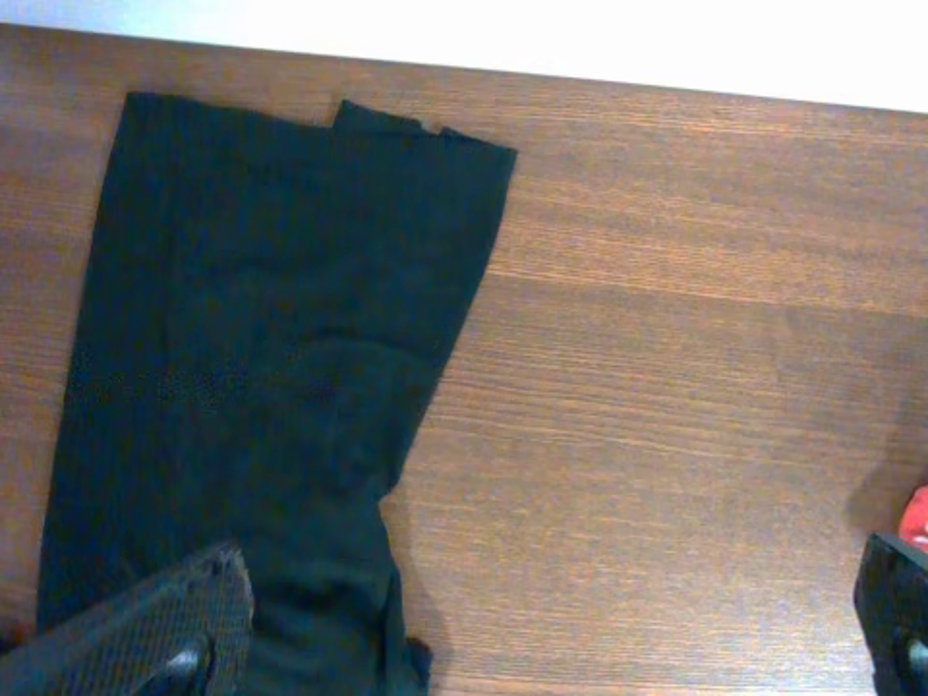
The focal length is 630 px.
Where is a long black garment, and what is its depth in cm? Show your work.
Pixel: (289, 258)
Opposite edges: (73, 360), (420, 418)
Span in pixels = √((420 − 73)² + (418 − 360)²) = 352 px
True span ≈ 22.2 cm
Distance = focal length × true span / span in pixels = 630 × 22.2 / 352 = 39.7 cm
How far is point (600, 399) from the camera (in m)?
0.403
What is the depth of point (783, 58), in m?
0.401
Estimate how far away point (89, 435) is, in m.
0.383
